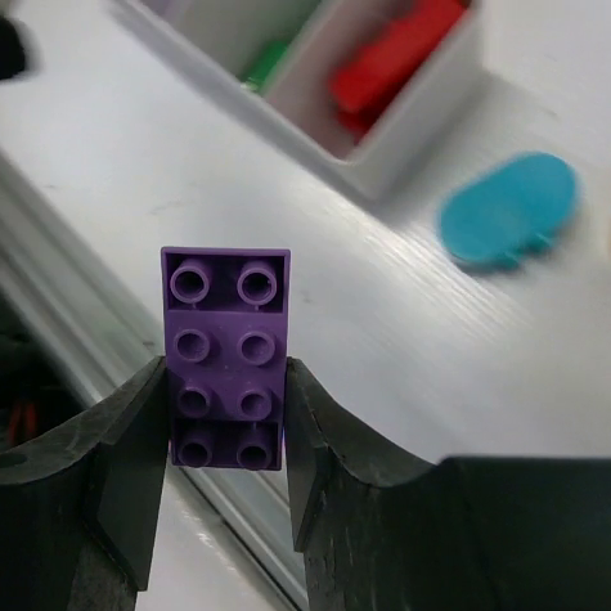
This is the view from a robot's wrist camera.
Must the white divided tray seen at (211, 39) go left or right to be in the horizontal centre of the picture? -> right
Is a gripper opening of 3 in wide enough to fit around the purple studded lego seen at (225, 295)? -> yes
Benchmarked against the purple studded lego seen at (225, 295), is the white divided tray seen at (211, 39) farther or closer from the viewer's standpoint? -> farther
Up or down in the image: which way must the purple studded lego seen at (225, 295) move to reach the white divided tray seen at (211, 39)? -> up
